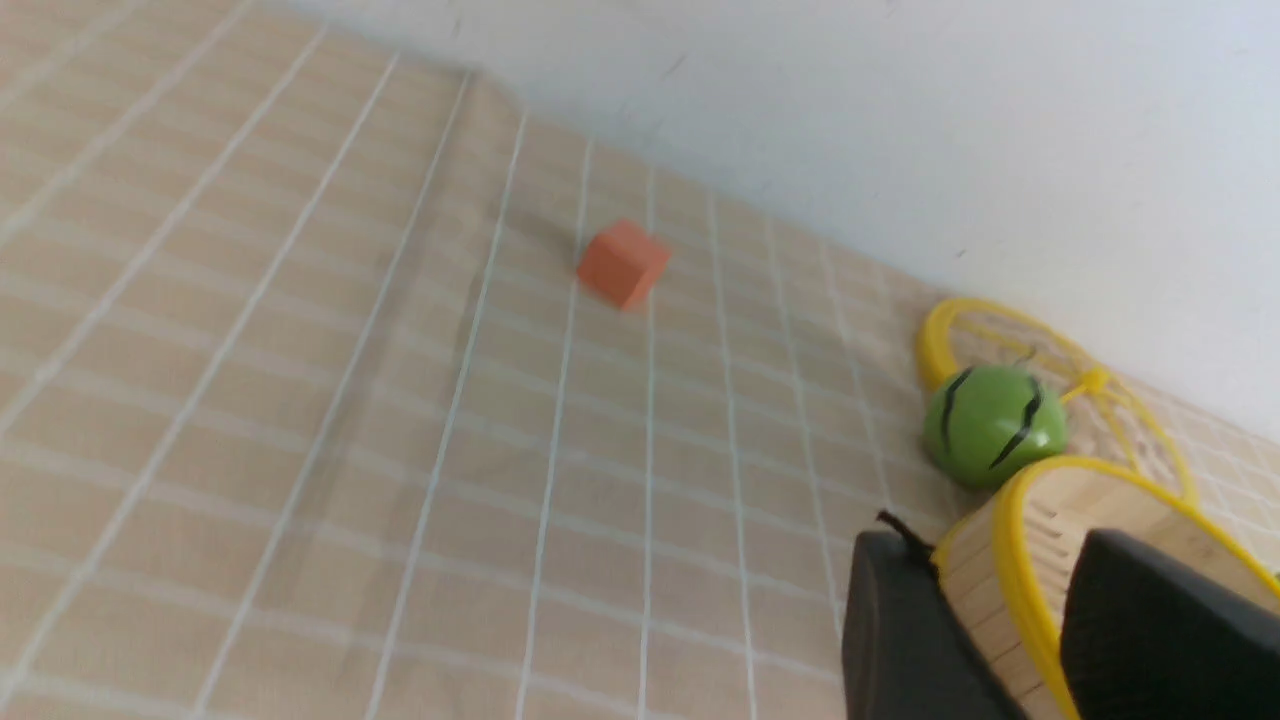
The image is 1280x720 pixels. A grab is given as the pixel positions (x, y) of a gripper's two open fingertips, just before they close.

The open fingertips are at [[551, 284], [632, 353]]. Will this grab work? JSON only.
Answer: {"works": false, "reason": "misses"}

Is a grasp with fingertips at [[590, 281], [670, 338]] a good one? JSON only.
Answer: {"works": false, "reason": "finger_hits_object"}

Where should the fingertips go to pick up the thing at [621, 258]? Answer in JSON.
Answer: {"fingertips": [[579, 248], [656, 311]]}

